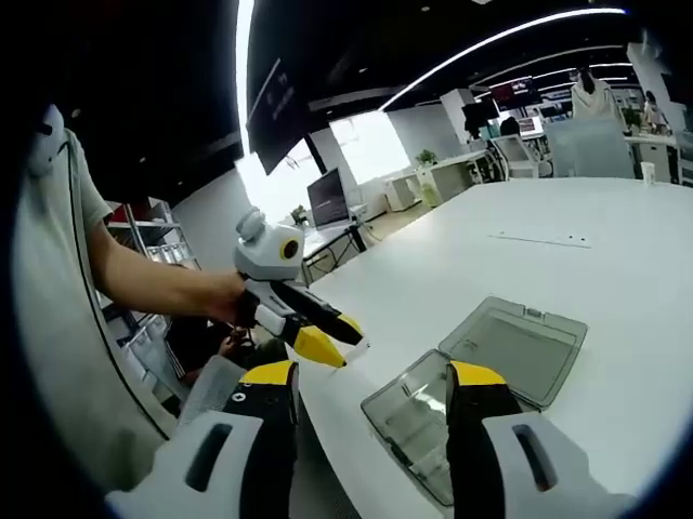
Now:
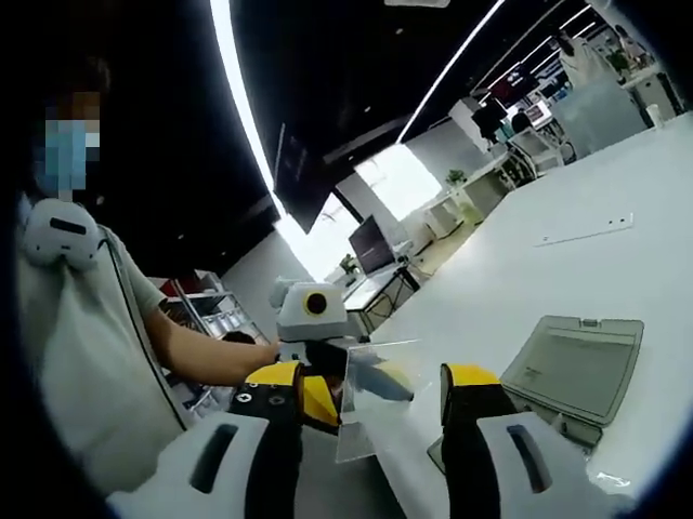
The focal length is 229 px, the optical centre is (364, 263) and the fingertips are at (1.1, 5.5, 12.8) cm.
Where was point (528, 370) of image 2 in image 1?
[468, 342]
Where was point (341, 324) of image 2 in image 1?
[297, 269]
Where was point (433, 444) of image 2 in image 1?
[368, 398]
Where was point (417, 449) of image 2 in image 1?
[350, 400]
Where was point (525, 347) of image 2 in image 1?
[467, 321]
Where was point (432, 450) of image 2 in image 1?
[366, 404]
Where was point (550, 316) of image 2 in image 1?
[495, 297]
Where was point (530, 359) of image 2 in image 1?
[470, 333]
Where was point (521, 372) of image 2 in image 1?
[460, 343]
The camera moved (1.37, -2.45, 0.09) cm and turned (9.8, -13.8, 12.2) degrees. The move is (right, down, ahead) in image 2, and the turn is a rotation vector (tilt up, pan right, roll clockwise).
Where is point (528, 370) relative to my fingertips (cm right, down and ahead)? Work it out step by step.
Same point in image 1: (468, 342)
Lens distortion: too large to triangulate
Estimated depth ≈ 20.2 cm
Right of the camera ≈ 20.0 cm
Down from the camera ≈ 13.1 cm
From the fingertips = (right, down, depth) - fingertips = (20.0, 13.1, 20.2) - (1.1, 5.5, 12.8) = (18.9, 7.6, 7.4) cm
Is that point where the fingertips would close? no
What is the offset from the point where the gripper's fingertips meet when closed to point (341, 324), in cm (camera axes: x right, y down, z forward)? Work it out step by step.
Same point in image 1: (297, 269)
Lens distortion: too large to triangulate
Estimated depth ≈ 24.7 cm
Right of the camera ≈ -2.6 cm
Down from the camera ≈ 6.9 cm
From the fingertips = (right, down, depth) - fingertips = (-2.6, 6.9, 24.7) - (1.1, 5.5, 12.8) = (-3.7, 1.4, 11.9) cm
Is that point where the fingertips would close? no
